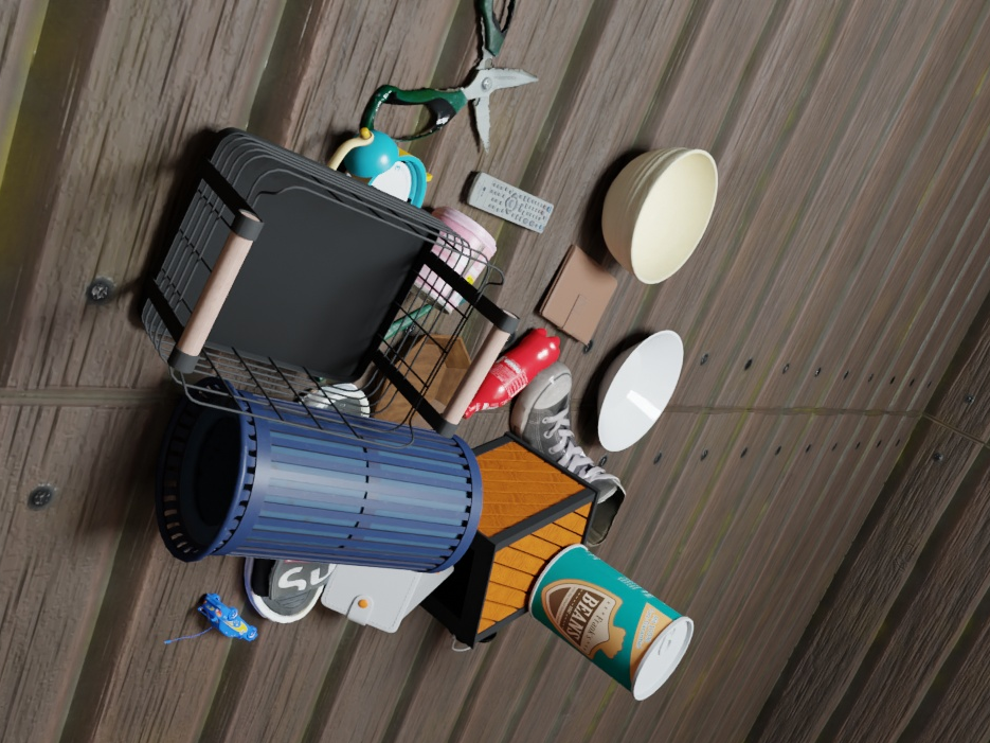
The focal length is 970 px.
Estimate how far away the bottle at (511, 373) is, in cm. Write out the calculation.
Edges: (464, 418), (554, 335)
Real size across the line of sight ~ 13.3 cm
Apparent size = sqrt((554 - 464)**2 + (418 - 335)**2) = 122 px
Distance = focal length * real size / apparent size = 970 * 13.3 / 122 = 105.7 cm
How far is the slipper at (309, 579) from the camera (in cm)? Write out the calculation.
Edges: (349, 383), (272, 621)
Real size across the line of sight ~ 23.7 cm
Apparent size = sqrt((349 - 272)**2 + (621 - 383)**2) = 250 px
Distance = focal length * real size / apparent size = 970 * 23.7 / 250 = 92.0 cm
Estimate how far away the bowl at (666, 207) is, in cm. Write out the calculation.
Edges: (656, 149), (656, 284)
Real size across the line of sight ~ 14.8 cm
Apparent size = 284 - 149 = 135 px
Distance = focal length * real size / apparent size = 970 * 14.8 / 135 = 106.3 cm
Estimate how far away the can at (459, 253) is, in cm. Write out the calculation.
Edges: (472, 219), (421, 291)
Real size across the line of sight ~ 8.0 cm
Apparent size = sqrt((472 - 421)**2 + (291 - 219)**2) = 88 px
Distance = focal length * real size / apparent size = 970 * 8.0 / 88 = 88.2 cm
